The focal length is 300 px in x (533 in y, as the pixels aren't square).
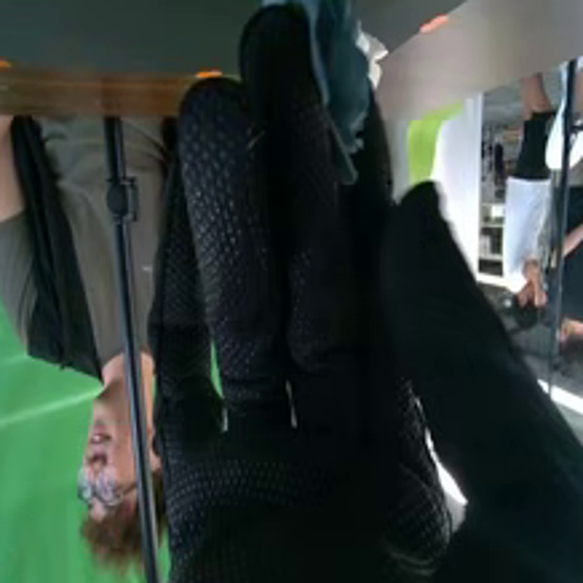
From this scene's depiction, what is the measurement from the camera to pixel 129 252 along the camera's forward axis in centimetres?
38.8

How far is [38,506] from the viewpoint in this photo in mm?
1088

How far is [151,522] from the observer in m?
0.435

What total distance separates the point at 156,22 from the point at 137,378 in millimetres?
298

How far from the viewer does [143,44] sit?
8.41 inches

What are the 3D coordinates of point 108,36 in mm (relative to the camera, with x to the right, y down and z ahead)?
(-122, -95, 200)

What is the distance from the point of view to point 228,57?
0.816 feet

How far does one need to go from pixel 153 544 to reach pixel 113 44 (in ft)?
1.278

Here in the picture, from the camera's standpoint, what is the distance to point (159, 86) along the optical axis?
0.286 metres

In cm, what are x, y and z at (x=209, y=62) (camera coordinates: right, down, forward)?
(-6.8, -10.8, 25.2)

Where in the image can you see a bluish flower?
[340, 73]

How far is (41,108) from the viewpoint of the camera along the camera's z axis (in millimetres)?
292

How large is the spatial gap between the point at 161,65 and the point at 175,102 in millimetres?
86

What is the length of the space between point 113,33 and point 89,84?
8.6 centimetres

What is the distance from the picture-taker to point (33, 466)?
42.28 inches
